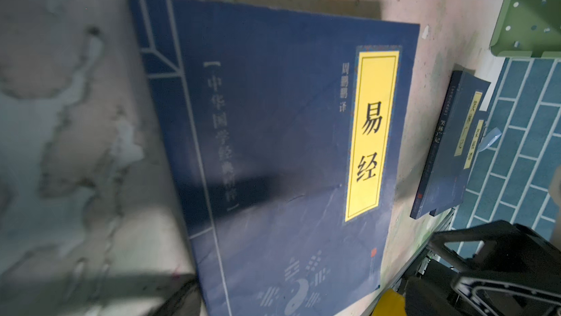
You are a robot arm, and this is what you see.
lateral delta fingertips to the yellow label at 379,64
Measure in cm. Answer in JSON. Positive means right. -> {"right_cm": 3.9}
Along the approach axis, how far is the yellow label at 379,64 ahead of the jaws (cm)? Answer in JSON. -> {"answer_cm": 5.6}
